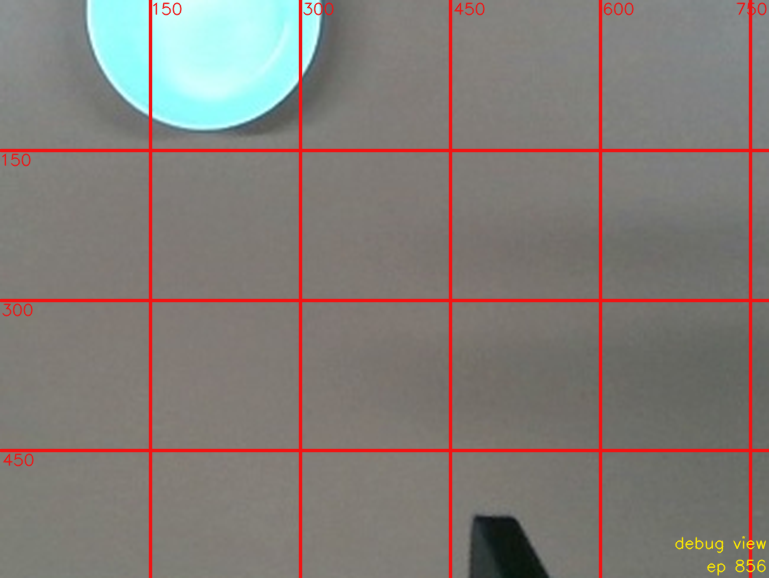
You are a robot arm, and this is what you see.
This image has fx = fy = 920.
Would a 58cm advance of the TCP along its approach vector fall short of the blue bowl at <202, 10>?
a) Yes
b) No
b
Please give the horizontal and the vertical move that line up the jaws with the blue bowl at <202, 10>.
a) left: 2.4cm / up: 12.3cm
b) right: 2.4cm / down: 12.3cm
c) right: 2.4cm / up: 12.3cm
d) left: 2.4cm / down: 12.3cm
a
